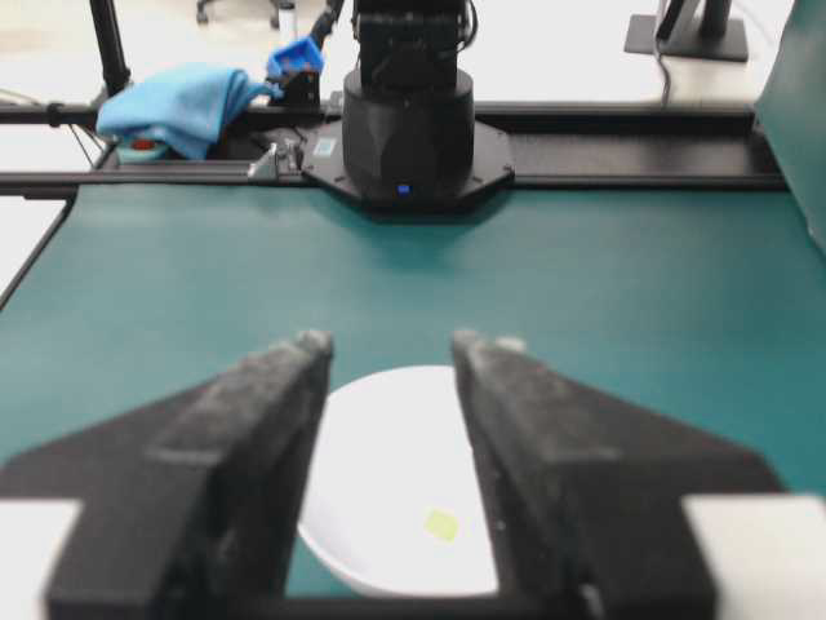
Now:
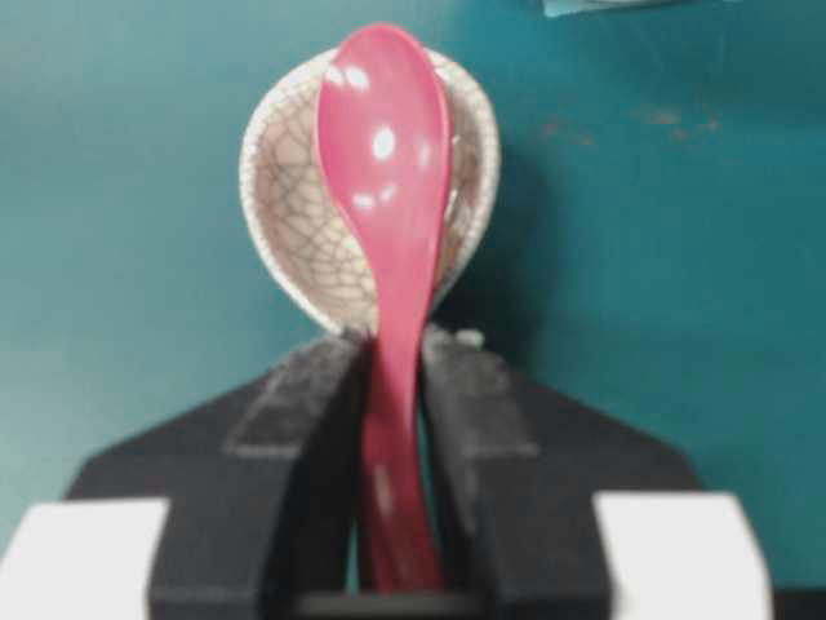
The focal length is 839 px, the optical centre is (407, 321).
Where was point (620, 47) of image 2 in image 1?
out of view
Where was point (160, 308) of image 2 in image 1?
out of view
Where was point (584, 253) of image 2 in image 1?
out of view
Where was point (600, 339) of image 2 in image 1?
out of view
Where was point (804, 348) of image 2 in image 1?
out of view
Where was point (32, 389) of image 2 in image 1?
out of view
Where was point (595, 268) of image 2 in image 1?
out of view
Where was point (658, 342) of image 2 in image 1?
out of view
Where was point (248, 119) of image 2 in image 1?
out of view
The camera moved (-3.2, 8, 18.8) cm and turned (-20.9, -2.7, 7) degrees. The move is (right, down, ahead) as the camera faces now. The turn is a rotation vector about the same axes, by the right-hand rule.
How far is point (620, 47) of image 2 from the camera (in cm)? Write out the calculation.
In image 1: out of view, so can't triangulate
Depth ≈ 25.0 cm
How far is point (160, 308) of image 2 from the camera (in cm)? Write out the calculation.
In image 1: out of view, so can't triangulate
Depth ≈ 21.6 cm
